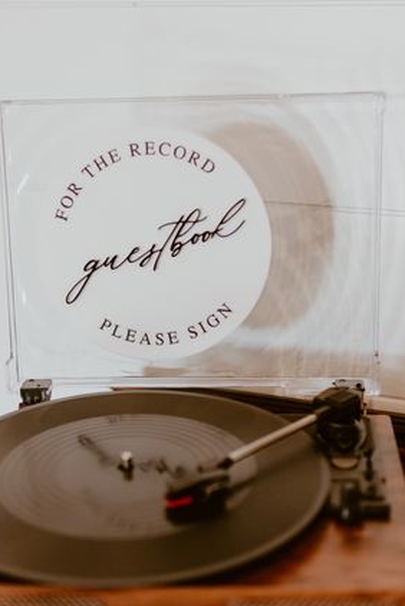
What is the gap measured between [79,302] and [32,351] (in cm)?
9

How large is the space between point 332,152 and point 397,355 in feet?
0.84

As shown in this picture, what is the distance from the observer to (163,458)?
0.93 m

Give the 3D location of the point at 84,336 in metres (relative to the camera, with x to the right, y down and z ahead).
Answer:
(-0.14, 0.04, 1.18)

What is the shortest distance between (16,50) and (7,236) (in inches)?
11.2

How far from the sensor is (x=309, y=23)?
1.16 meters

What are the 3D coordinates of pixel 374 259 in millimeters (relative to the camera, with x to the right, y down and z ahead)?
(196, -50, 1168)

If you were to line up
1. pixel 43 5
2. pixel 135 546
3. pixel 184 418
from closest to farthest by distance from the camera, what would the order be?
1. pixel 135 546
2. pixel 184 418
3. pixel 43 5

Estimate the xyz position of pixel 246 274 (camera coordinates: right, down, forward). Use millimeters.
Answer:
(49, -31, 1138)

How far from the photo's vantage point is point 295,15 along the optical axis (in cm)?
117

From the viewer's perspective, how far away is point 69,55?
1293 mm

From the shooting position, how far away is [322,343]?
1.21 metres

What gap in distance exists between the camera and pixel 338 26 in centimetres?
115

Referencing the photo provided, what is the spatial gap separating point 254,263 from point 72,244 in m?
0.21

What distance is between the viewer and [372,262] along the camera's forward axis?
117 centimetres

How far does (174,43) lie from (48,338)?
15.2 inches

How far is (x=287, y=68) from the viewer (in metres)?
1.18

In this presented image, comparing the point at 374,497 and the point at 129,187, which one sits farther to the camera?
the point at 129,187

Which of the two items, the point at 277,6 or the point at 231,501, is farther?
the point at 277,6

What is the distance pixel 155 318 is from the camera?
3.79 ft

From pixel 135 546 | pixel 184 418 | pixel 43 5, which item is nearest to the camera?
pixel 135 546

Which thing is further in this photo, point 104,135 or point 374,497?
point 104,135

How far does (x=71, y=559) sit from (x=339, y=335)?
1.70 feet
